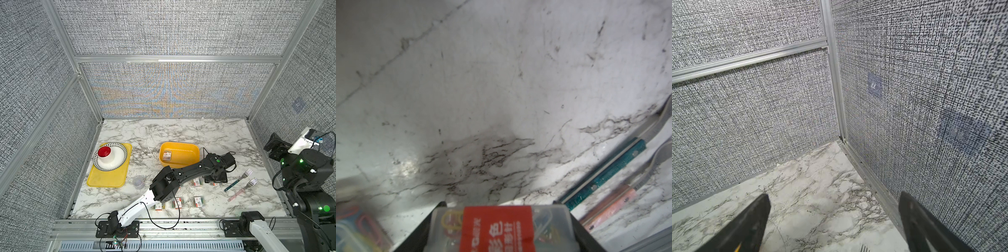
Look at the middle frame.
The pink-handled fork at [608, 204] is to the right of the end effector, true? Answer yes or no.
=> Yes.
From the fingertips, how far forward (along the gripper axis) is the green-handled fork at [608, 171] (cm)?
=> 3.5
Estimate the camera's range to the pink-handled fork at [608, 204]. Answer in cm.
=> 15.1
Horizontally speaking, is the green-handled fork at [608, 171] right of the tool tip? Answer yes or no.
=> Yes.
